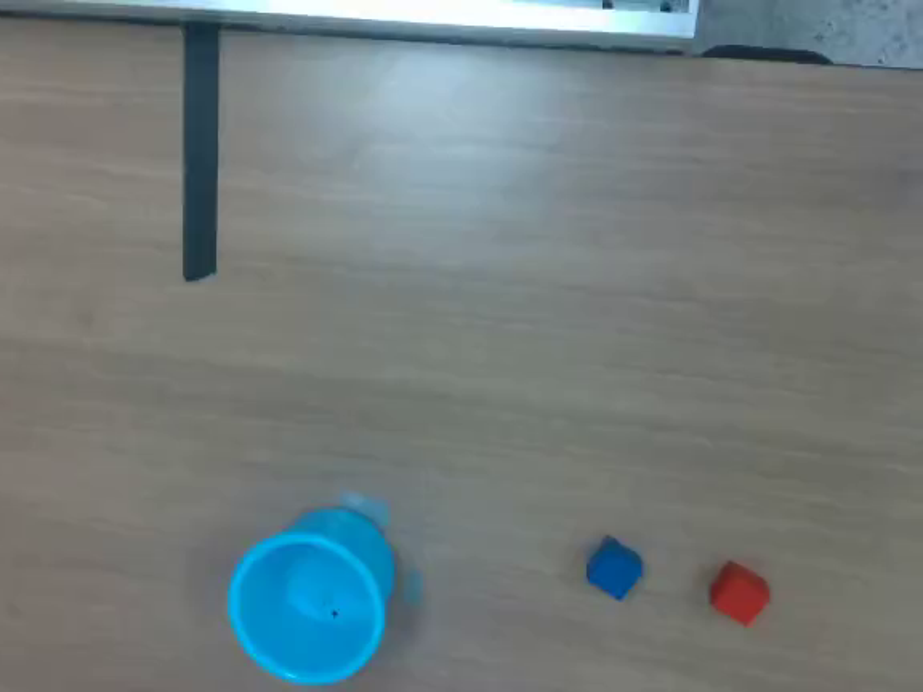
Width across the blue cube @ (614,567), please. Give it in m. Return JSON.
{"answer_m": 0.032}
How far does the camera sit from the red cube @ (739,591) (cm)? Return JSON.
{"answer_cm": 59.5}
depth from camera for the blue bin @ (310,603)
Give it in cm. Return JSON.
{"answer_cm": 67.7}
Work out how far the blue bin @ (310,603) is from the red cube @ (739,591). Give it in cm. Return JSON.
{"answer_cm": 28.1}
